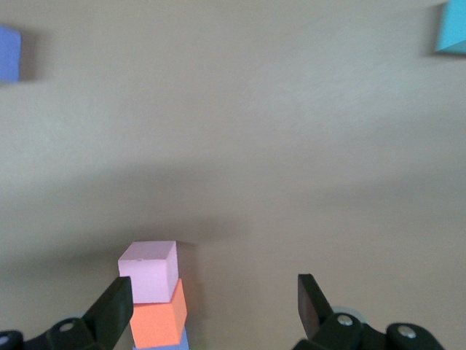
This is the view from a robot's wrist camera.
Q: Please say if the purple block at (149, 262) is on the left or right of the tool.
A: Left
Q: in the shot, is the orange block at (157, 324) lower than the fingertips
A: Yes
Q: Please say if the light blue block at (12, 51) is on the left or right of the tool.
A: Left
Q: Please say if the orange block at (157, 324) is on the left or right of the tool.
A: Left
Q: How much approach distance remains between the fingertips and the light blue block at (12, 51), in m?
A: 0.211m
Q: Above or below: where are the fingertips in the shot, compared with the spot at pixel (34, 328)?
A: Above
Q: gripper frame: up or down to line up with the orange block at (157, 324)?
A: Down
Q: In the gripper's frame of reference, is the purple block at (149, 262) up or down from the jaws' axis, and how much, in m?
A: Down 0.063m
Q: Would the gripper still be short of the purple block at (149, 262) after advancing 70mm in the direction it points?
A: Yes
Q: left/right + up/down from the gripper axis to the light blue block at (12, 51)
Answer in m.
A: Left 0.265m, up 0.193m
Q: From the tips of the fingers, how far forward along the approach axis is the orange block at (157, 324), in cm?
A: 16.1cm
